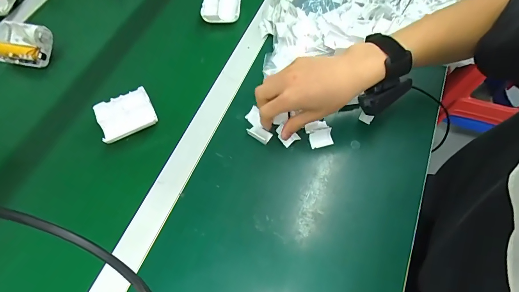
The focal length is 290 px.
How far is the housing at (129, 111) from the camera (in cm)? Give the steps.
Opposite edges: (98, 124), (151, 102)
Actual span: about 8.6 cm
Apparent span = sqrt((151 - 98)^2 + (124 - 102)^2) = 57 px
Depth = focal length * actual span / apparent span = 290 * 8.6 / 57 = 43.8 cm
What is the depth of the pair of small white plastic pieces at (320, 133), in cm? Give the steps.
Opposite edges: (316, 121), (322, 147)
Actual span: about 4.0 cm
Apparent span = sqrt((322 - 316)^2 + (147 - 121)^2) = 27 px
Depth = focal length * actual span / apparent span = 290 * 4.0 / 27 = 43.0 cm
